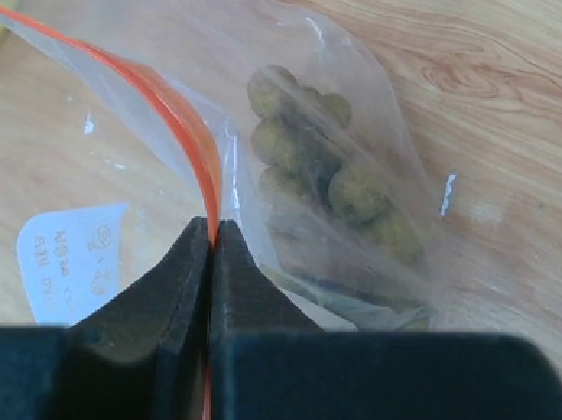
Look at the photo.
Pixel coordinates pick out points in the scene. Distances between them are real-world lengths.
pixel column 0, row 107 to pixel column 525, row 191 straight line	14.9 in
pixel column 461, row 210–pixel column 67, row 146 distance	10.9 in
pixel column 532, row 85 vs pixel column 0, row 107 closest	pixel column 532, row 85
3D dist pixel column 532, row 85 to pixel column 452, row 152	2.4 in
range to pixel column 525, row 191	13.2 in
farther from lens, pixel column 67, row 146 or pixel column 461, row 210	pixel column 67, row 146
